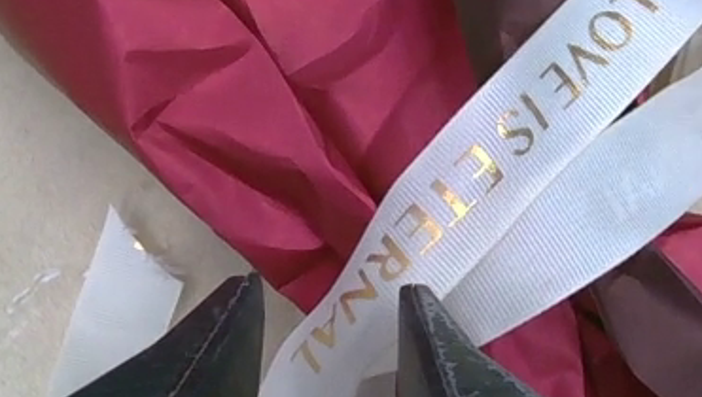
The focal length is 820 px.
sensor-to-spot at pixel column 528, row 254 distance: 17 centimetres
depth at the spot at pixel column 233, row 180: 18 centimetres
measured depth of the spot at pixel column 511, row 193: 16 centimetres
